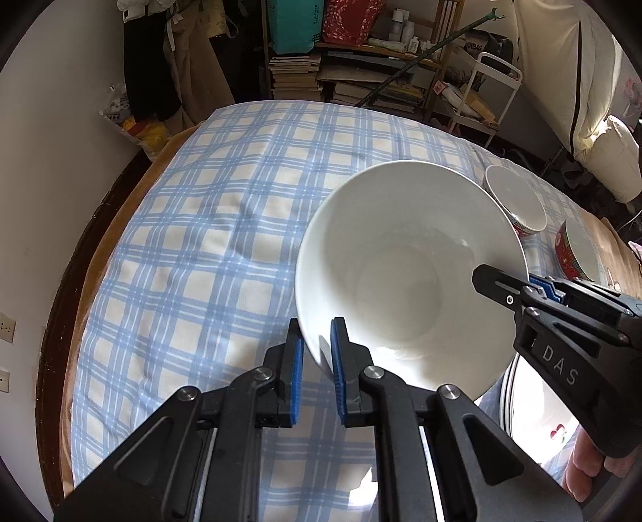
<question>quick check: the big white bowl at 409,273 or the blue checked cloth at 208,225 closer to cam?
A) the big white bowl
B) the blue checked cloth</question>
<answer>A</answer>
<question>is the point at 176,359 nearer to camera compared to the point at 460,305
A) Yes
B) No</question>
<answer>B</answer>
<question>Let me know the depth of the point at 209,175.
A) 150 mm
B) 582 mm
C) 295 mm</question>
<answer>C</answer>
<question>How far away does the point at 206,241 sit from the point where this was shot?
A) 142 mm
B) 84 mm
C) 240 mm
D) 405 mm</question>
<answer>C</answer>
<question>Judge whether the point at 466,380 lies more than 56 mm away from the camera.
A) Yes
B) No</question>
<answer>A</answer>
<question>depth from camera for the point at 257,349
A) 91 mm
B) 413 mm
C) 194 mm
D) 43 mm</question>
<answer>C</answer>
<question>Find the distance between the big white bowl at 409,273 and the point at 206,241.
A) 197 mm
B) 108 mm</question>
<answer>A</answer>
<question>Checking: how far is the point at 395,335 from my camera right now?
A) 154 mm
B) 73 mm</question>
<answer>A</answer>
